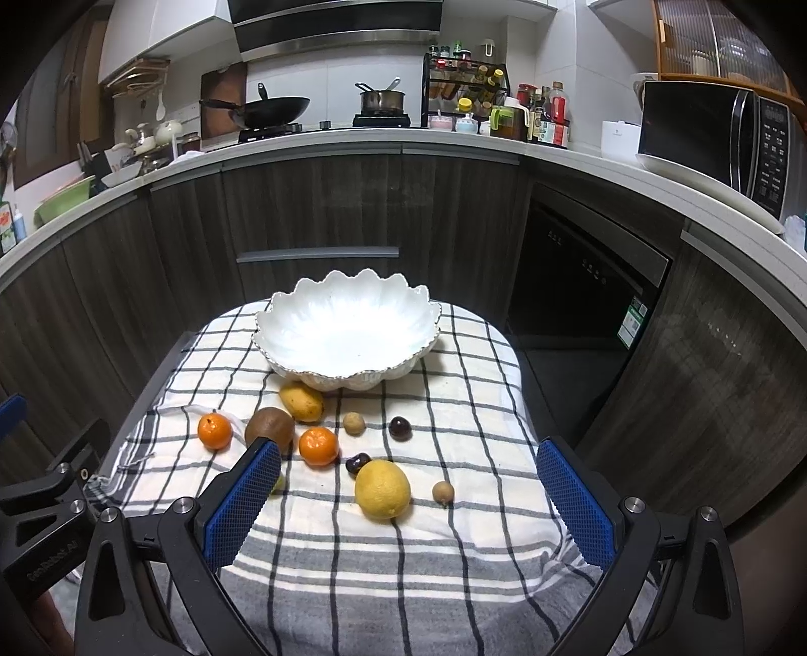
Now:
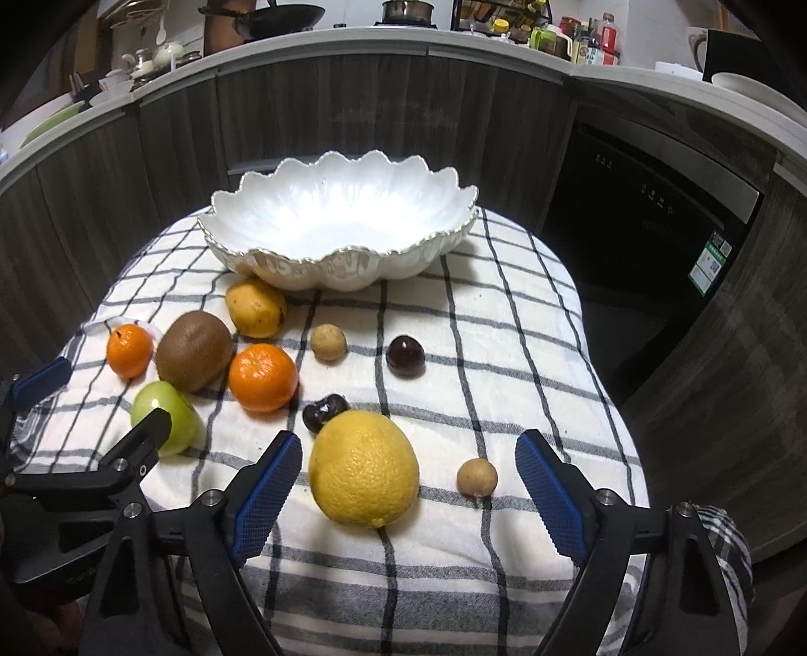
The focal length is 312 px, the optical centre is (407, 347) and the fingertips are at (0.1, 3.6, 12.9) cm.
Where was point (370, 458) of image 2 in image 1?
[387, 480]
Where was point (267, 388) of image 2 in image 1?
[324, 452]
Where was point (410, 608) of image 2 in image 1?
[412, 562]
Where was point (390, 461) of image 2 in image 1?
[396, 481]
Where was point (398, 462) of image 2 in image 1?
[400, 482]
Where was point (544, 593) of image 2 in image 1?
[489, 555]
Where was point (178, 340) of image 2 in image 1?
[262, 426]
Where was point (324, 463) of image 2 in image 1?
[364, 485]
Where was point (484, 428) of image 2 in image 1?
[448, 466]
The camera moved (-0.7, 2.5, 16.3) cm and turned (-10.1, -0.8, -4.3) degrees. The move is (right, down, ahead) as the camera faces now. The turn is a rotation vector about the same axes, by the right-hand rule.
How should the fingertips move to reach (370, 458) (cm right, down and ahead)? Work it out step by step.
Match in image 1: (387, 480)
Lens distortion: too large to triangulate
Depth by eye: about 12.9 cm
Right of the camera: about -1.6 cm
Down from the camera: about 4.8 cm
From the fingertips = (right, down, depth) - fingertips = (-1.6, 4.8, 12.9) - (0.1, 3.6, 12.9) = (-1.7, 1.2, 0.0) cm
Between the fingers? maybe
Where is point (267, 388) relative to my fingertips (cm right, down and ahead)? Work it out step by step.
Match in image 1: (324, 452)
Lens distortion: small
Corrected for the turn = (324, 452) rotated by (10.1, 0.8, 4.3) degrees = (327, 387)
Disparity in x = 327 - 267 = 60 px
Pixels from centre = 327 - 407 = -80 px
Depth = (focal length * move right - pixels from centre * move ahead) / disparity = (312 * (-0.7) - (-80) * 16.3) / 60 = (-218.4 - (-1304)) / 60 = 1085.6 / 60 = 18.1 cm
Right of the camera: about -8.8 cm
Down from the camera: about 2.6 cm
From the fingertips = (right, down, depth) - fingertips = (-8.8, 2.6, 18.1) - (0.1, 3.6, 12.9) = (-8.9, -1.0, 5.2) cm
Between the fingers? no
